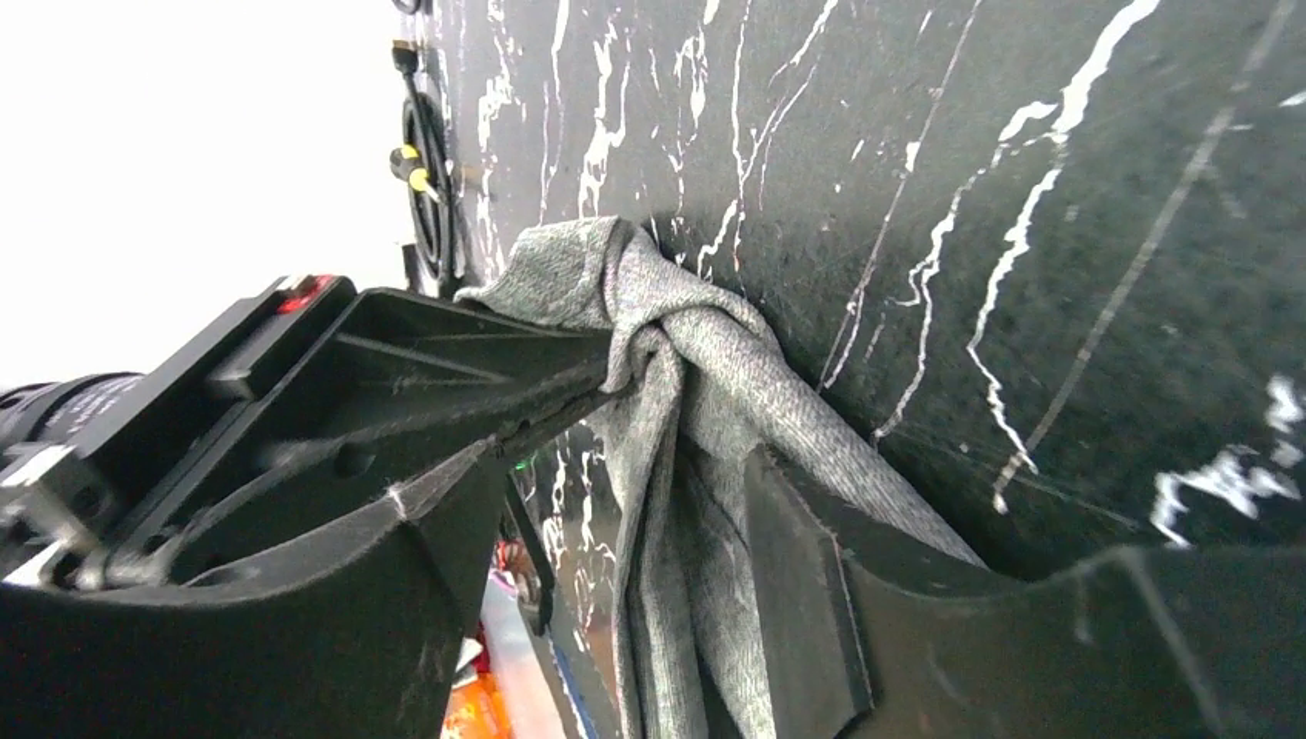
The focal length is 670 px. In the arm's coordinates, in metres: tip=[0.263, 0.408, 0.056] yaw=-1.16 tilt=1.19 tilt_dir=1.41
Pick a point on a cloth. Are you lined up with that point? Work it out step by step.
Cloth: at (718, 401)
Going straight down, the gripper lands at: (718, 433)
Gap right in the picture ≈ -0.001 m
Gap up in the picture ≈ 0.008 m
Picture right, in the arm's axes = (cos(yaw), sin(yaw)) = (cos(-1.16), sin(-1.16)) = (0.399, -0.917)
Picture up, in the arm's axes = (-sin(yaw), cos(yaw)) = (0.917, 0.399)
Move = gap right × picture right + gap up × picture up = -0.001 × (0.399, -0.917) + 0.008 × (0.917, 0.399) = (0.007, 0.004) m
Goal = tip + move = (0.263, 0.408) + (0.007, 0.004) = (0.270, 0.412) m
Length of the move = √(0.007² + 0.004²) = 0.008 m
Lined up (within 0.02 m)? 0.008 < 0.02, so yes
